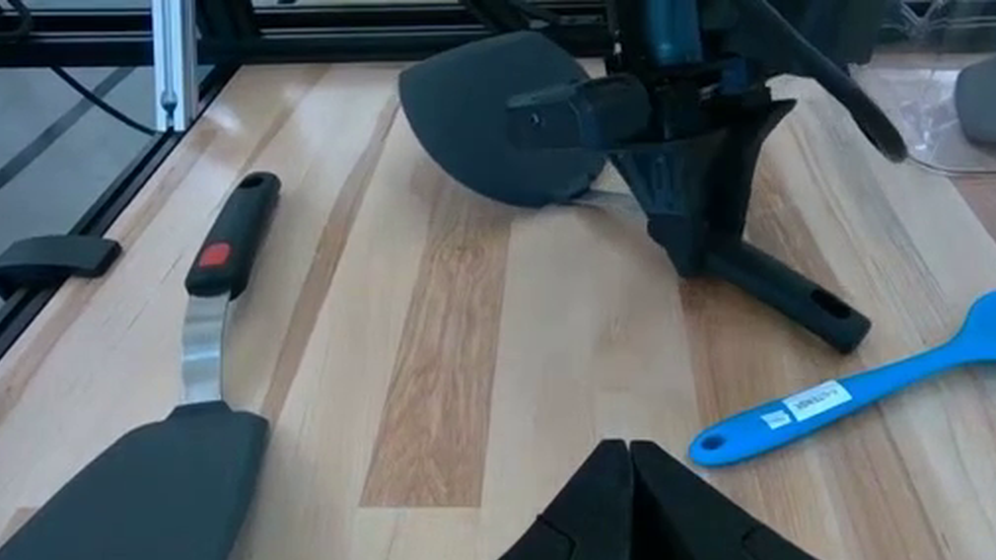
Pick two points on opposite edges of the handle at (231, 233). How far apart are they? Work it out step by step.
Real size ≈ 2.5 cm
Edge pixels: (214, 225), (260, 248)
Apparent size = √((260 - 214)² + (248 - 225)²) = 51 px
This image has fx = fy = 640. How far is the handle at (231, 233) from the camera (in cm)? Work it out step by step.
Distance from the camera = focal length × real size / apparent size = 640 × 2.5 / 51 = 31.4 cm
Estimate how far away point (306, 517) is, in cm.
23.7
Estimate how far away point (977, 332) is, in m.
0.28
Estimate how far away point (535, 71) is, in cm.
36.4
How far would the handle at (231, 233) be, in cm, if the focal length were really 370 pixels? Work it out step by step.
Distance from the camera = focal length × real size / apparent size = 370 × 2.5 / 51 = 18.1 cm
